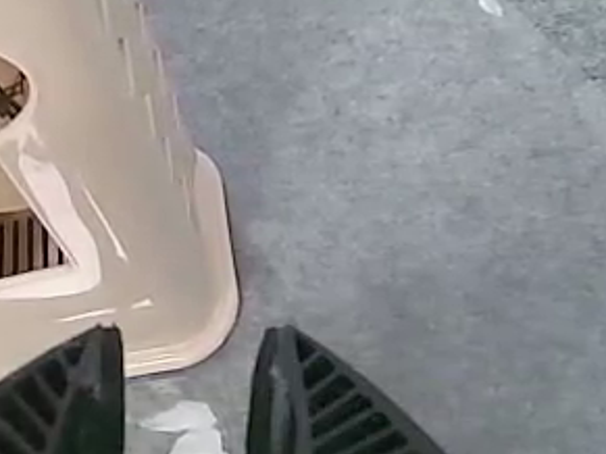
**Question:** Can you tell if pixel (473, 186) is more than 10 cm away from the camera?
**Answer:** yes

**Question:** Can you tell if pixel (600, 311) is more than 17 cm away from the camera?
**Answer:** yes

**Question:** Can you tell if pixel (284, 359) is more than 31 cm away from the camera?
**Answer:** no

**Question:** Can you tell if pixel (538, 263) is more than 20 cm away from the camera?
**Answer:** yes

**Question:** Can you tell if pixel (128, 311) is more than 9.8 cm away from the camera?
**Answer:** yes

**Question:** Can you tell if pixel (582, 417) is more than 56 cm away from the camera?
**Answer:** no

